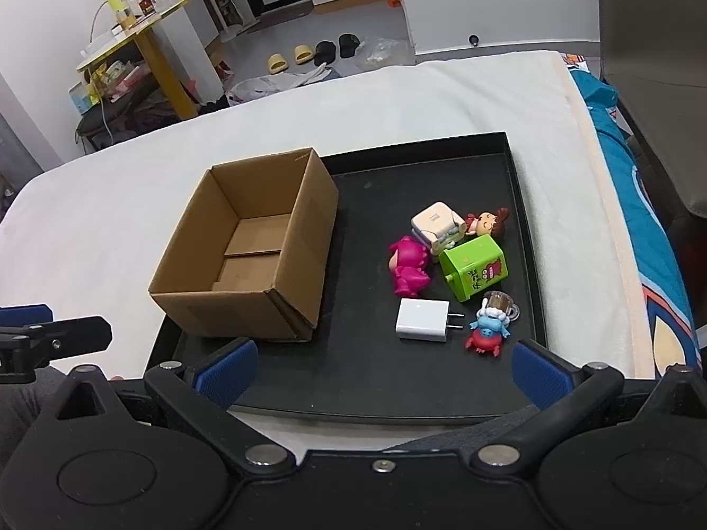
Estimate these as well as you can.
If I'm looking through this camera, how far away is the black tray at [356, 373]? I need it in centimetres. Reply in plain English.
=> From where the picture was taken, the black tray at [356, 373] is about 35.3 centimetres away.
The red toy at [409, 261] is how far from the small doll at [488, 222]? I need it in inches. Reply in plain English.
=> As the crow flies, the small doll at [488, 222] to the red toy at [409, 261] is 3.5 inches.
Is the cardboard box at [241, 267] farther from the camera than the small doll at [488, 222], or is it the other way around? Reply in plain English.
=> Of the cardboard box at [241, 267] and the small doll at [488, 222], the more distant from the viewpoint is the cardboard box.
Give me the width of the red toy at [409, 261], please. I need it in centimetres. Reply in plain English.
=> In reality, the red toy at [409, 261] is 3.5 centimetres wide.
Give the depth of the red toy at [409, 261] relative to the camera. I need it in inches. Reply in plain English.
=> The estimated depth of the red toy at [409, 261] from the camera is 15.1 inches.
